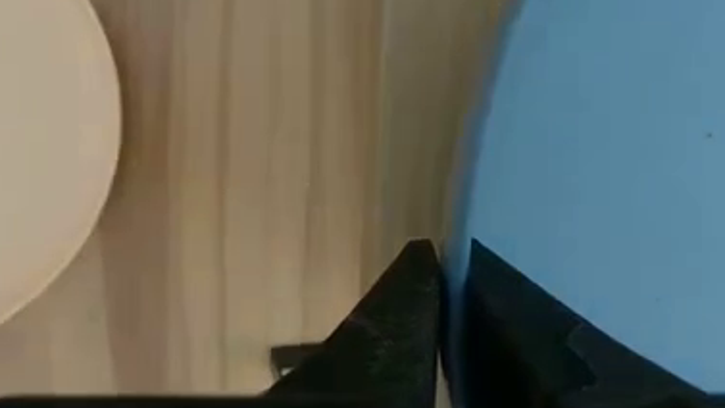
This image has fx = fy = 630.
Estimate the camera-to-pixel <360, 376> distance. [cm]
6.3
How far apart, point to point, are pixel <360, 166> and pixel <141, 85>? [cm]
10.2
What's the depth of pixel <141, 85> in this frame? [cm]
26.2
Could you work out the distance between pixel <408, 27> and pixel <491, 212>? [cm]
5.1
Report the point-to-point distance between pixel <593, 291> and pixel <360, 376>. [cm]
7.4
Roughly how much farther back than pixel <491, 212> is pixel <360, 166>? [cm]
18.2
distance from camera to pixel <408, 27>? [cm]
13.9
